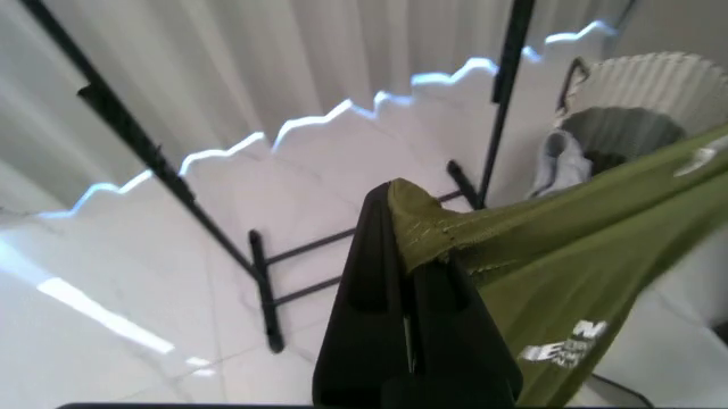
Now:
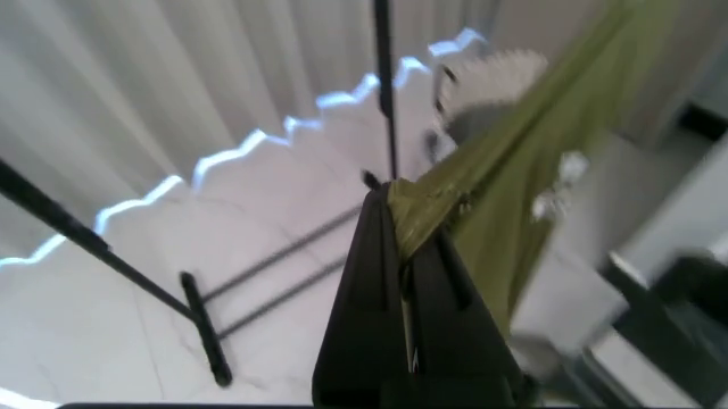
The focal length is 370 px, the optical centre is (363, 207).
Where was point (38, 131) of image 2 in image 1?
[145, 70]
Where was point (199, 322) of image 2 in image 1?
[261, 282]
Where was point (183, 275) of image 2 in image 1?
[252, 233]
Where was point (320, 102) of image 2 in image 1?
[414, 81]
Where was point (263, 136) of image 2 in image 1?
[348, 106]
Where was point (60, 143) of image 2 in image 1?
[163, 85]
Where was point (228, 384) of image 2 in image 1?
[279, 351]
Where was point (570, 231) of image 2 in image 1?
[683, 273]
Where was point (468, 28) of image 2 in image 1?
[597, 22]
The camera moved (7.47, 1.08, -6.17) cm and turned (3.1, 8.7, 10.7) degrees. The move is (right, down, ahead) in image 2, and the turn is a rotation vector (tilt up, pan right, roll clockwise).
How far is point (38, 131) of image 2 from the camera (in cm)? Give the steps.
Same point in image 1: (145, 70)
Lens distortion: small
Corrected for the turn = (145, 70) rotated by (-3.1, -8.7, -10.7) degrees = (43, 130)
Shift in x = 43 − 38 = 5 px, too small to triangulate
Depth by eye ≈ 110.7 cm
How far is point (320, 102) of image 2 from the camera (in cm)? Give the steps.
Same point in image 1: (414, 81)
Lens distortion: small
Corrected for the turn = (414, 81) rotated by (-3.1, -8.7, -10.7) degrees = (336, 101)
Shift in x = 336 − 320 = 16 px
Pixels from centre = 336 − 363 = -27 px
Depth = (focal length × move right − pixels from centre × move ahead) / shift = (370 × 7.47 − (-27) × (-6.17)) / 16 = (2763.9 − 166.59) / 16 = 2597.31 / 16 = 162.3 cm
